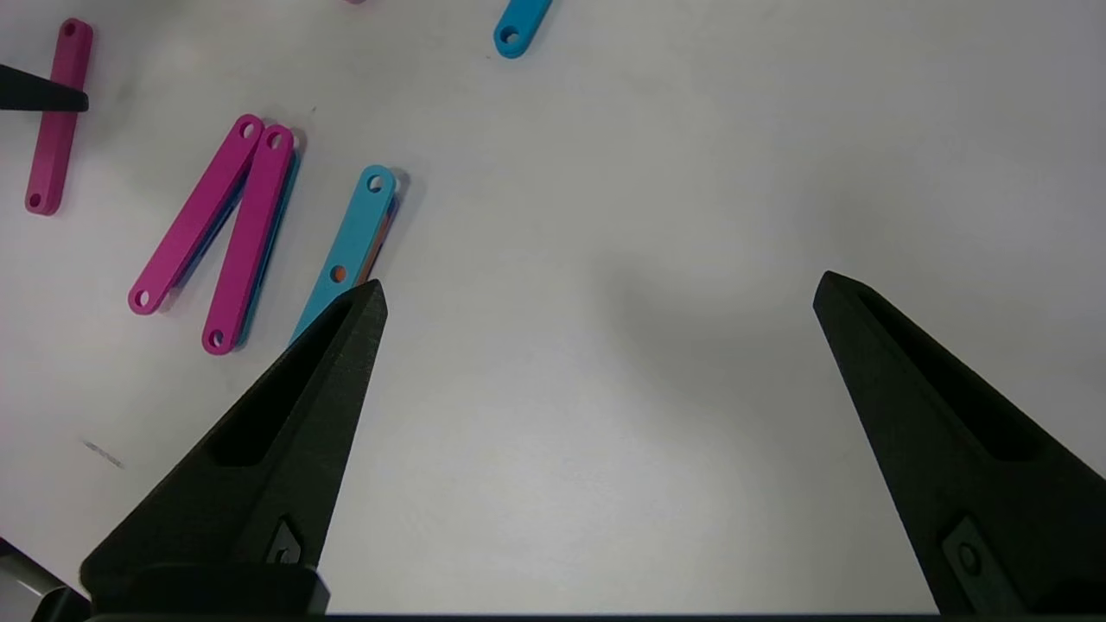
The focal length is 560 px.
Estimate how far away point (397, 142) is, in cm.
30.2
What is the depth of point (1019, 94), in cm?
23.9
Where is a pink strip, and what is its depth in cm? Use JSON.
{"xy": [197, 217], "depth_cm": 31.2}
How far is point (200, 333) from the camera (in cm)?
31.6
